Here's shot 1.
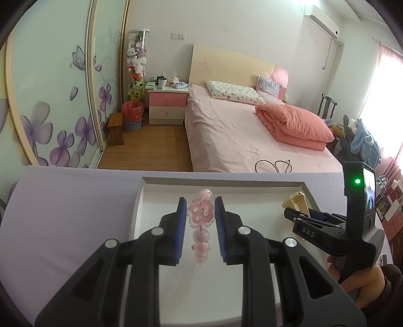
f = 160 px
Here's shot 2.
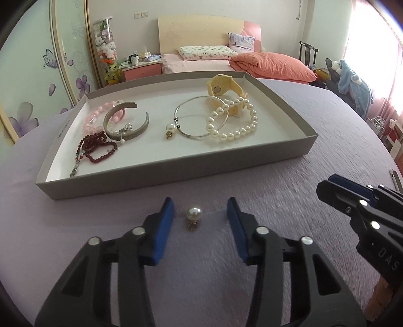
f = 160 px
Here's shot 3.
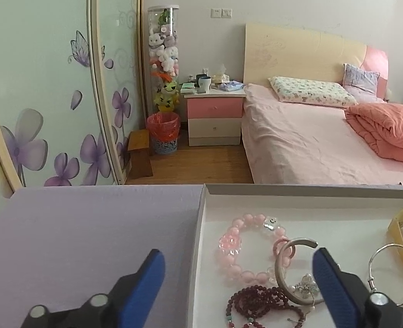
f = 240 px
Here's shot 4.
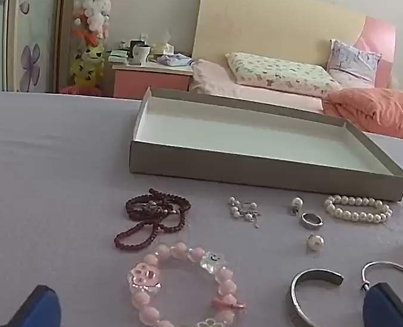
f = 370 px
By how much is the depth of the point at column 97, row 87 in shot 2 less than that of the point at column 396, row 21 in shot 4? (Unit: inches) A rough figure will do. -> 37
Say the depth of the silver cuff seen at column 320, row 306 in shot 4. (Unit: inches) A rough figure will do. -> 9
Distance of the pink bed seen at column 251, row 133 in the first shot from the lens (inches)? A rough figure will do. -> 44
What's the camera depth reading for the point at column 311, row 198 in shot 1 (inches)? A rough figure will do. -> 10
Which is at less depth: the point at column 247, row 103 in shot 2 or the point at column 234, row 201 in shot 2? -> point at column 234, row 201 in shot 2
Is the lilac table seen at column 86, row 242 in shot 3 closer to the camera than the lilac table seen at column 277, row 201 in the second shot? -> No
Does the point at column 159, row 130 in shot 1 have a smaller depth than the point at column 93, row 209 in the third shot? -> No
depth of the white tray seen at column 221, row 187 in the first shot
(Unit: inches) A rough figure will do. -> 10
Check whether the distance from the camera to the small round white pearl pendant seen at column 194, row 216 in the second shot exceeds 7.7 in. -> No
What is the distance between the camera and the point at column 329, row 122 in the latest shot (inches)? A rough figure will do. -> 23
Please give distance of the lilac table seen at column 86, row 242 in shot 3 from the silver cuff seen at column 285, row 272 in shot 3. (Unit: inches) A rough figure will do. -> 9
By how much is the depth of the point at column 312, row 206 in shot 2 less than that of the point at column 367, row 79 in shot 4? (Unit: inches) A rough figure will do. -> 88
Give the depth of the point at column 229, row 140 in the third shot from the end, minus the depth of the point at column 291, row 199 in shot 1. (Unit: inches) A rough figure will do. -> -2
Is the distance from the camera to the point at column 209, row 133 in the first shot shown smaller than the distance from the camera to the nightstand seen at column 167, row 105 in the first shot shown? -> Yes
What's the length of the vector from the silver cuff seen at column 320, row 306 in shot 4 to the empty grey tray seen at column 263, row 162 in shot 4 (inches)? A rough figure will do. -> 7
